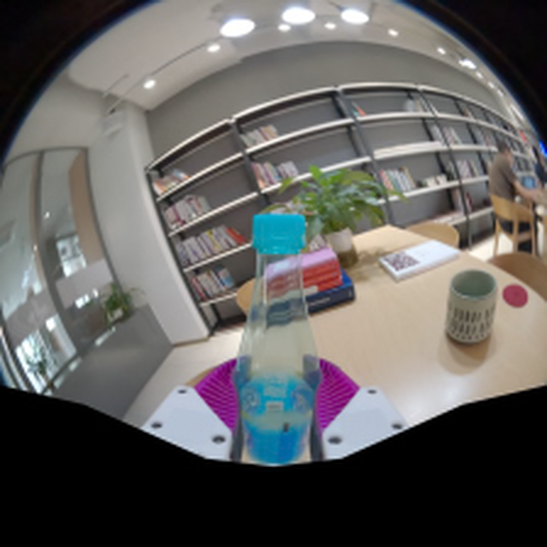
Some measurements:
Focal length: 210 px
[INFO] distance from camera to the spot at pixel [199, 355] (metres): 2.02
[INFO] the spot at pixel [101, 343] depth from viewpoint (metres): 1.40
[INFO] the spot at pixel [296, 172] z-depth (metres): 1.88
